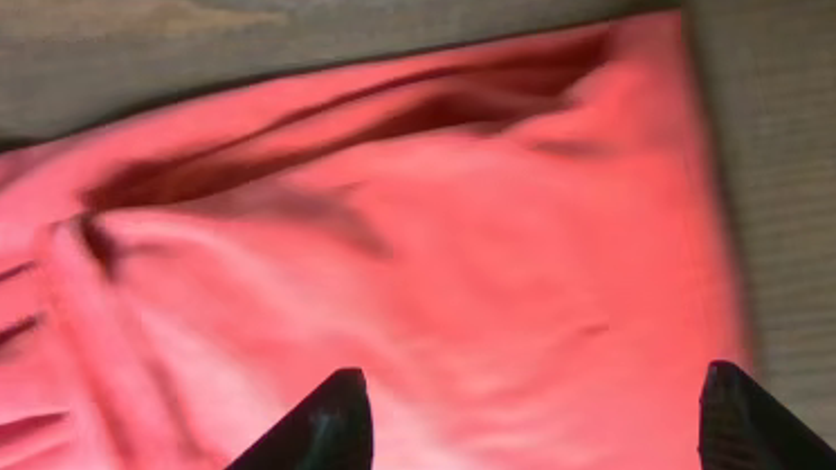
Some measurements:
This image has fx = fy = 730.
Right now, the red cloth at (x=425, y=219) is 15 cm from the gripper tips.
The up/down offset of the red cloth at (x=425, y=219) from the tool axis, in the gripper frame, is 5 cm down.
